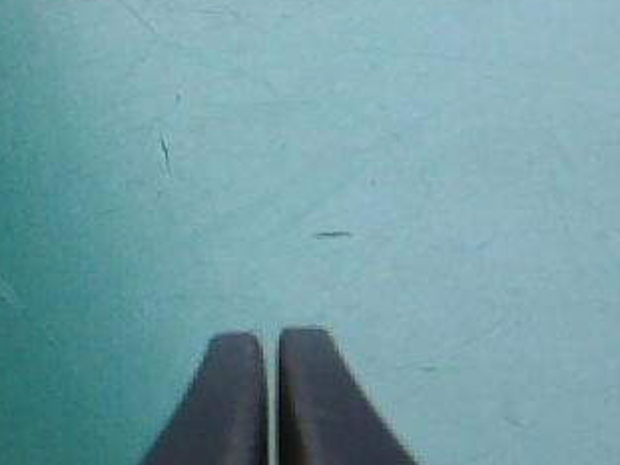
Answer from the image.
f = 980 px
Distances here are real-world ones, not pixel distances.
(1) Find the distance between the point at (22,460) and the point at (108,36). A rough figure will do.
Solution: Approximately 5 inches
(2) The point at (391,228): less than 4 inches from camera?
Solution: No
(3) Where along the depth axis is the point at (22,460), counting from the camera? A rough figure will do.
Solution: Approximately 10 inches
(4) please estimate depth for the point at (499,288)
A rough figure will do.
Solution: Approximately 10 inches
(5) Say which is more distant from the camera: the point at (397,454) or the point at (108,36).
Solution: The point at (108,36)
